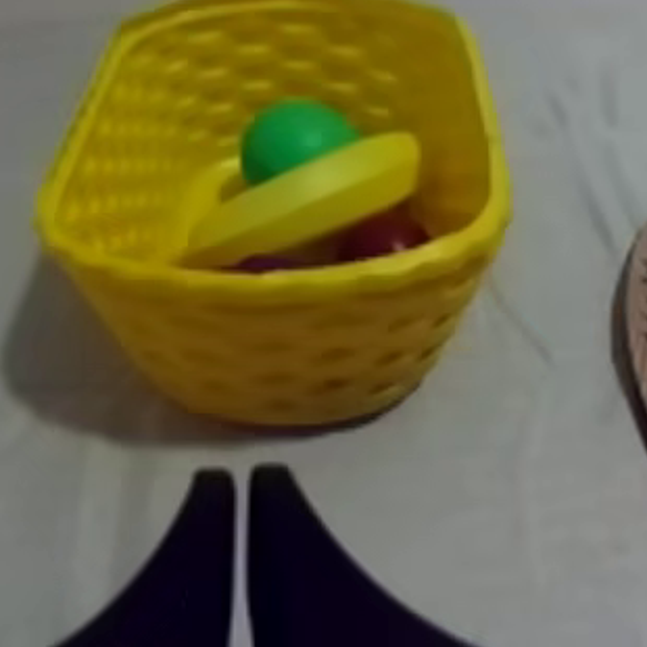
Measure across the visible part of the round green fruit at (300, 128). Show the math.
Physical size ≈ 5.8 cm
Edge pixels: (241, 156), (339, 111)
Size in the image = √((339 - 241)² + (156 - 111)²) = 108 px
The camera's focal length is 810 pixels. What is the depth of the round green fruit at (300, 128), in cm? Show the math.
Depth = focal length × physical size / size in the image = 810 × 5.8 / 108 = 43.5 cm
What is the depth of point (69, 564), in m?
0.31
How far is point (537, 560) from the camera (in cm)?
28.4
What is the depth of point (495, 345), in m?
0.36
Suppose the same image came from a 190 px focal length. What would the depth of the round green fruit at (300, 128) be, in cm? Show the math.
Depth = focal length × physical size / size in the image = 190 × 5.8 / 108 = 10.2 cm
